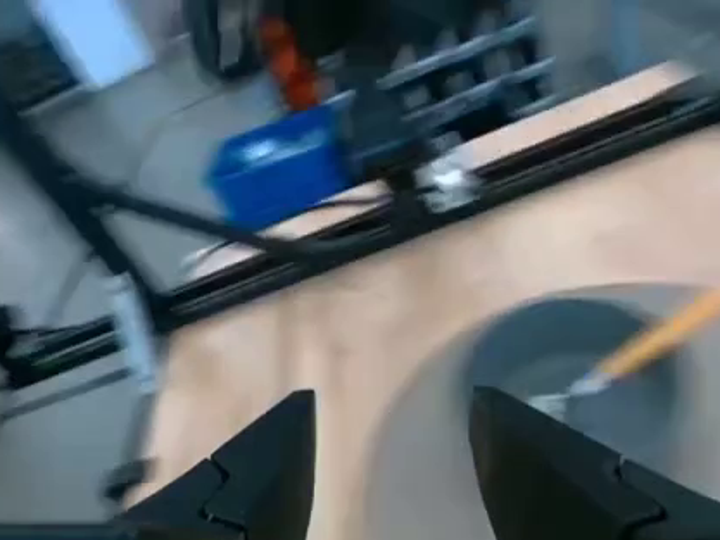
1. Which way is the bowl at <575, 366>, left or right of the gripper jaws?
Right
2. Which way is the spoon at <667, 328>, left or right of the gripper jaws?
Right
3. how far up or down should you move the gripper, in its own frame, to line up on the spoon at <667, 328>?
Down by 8.9 cm
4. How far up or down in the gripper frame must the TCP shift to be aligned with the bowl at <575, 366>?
Down by 15.0 cm
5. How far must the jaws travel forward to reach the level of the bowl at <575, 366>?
32.4 cm
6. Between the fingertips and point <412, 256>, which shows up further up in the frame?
Point <412, 256>
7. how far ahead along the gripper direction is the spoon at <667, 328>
25.9 cm
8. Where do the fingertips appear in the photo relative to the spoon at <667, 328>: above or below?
Below
